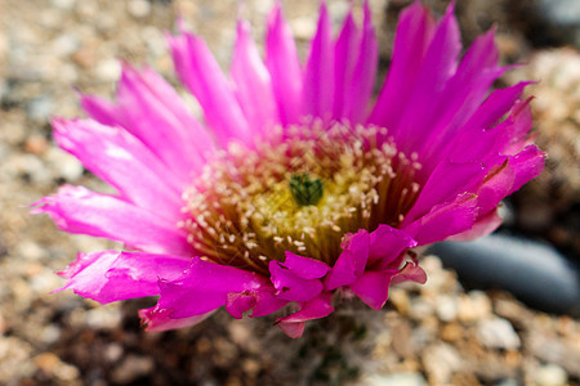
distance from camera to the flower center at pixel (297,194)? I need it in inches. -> 4.2 in, roughly.
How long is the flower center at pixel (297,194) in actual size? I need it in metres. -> I'd guess 0.032 m.
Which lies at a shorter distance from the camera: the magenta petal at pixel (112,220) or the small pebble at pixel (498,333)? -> Looks like the magenta petal.
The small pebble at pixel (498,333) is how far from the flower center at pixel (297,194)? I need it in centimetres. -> 5.6 cm
